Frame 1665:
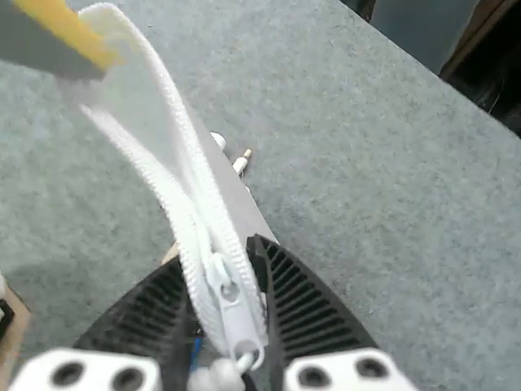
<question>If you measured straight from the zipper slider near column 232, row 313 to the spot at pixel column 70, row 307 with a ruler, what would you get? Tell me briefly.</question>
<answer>I get 22.4 centimetres.</answer>
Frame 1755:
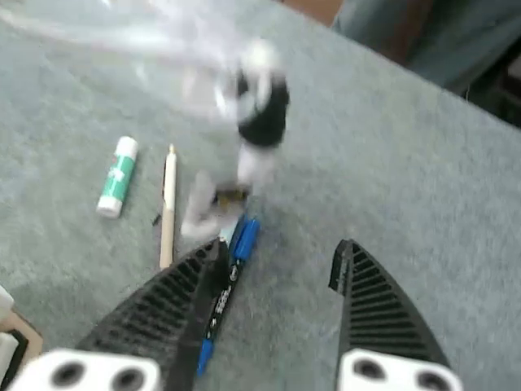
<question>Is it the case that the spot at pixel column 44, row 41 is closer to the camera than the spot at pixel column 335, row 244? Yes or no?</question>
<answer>No</answer>
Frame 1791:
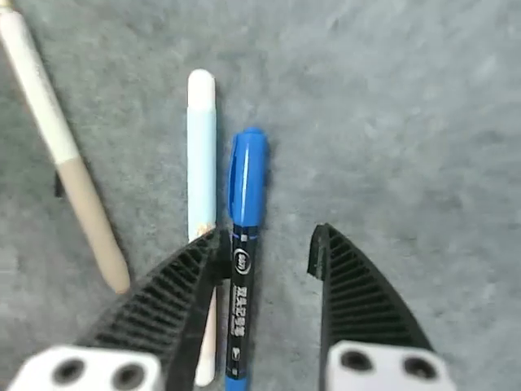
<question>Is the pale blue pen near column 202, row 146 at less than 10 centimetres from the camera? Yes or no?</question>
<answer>No</answer>
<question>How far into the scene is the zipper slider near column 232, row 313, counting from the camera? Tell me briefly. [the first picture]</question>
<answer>Estimated at 10.8 centimetres.</answer>
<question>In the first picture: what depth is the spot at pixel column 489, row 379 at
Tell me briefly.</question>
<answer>31.1 centimetres.</answer>
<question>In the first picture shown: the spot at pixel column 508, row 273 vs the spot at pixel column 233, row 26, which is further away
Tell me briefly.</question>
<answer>That would be the spot at pixel column 233, row 26.</answer>
